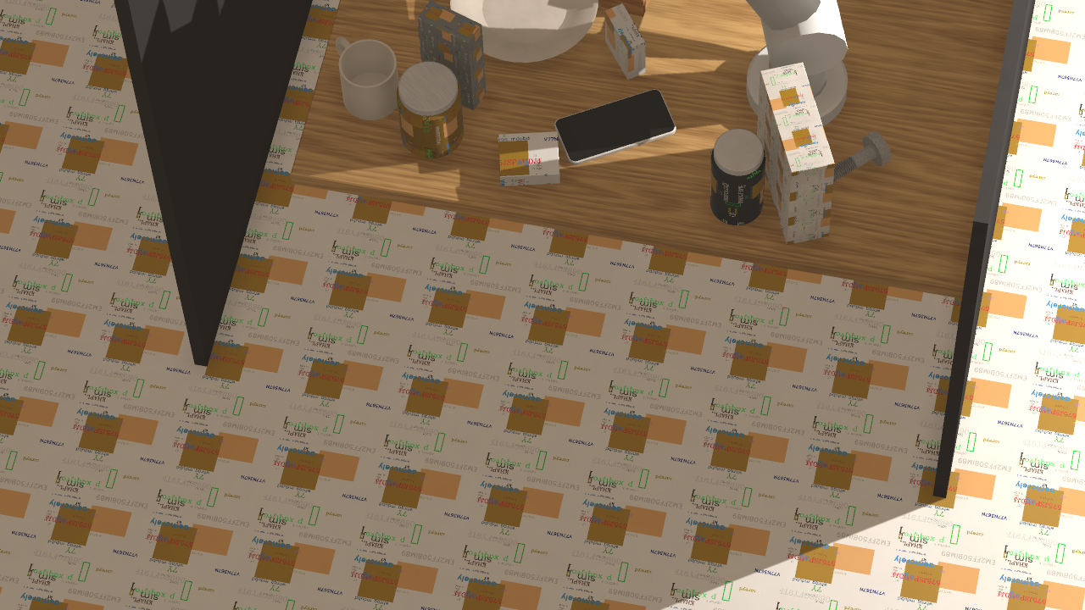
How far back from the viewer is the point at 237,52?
5686 mm

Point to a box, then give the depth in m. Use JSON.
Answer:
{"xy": [795, 153], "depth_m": 5.070}

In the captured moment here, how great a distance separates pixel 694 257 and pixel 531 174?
0.724 m

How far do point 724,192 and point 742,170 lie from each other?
0.212ft

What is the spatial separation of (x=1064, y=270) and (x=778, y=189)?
868 millimetres

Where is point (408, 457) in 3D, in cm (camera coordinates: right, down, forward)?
(-20.3, 23.1, 577.4)

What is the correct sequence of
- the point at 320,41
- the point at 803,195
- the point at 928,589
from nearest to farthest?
the point at 803,195
the point at 928,589
the point at 320,41

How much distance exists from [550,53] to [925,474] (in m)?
0.911

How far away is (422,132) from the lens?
17.192ft

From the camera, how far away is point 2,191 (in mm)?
6020

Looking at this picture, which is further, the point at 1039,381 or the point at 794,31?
the point at 1039,381

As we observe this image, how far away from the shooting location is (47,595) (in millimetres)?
5678

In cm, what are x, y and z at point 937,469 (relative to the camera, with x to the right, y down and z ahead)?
(58.4, 24.4, 564.4)

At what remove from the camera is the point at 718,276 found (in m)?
5.913

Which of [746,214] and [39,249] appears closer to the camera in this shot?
[746,214]

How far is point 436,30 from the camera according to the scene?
17.092 ft

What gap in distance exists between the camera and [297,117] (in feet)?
19.923

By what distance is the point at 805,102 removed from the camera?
16.758ft

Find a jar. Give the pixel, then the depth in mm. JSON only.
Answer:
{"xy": [737, 177], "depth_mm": 5128}
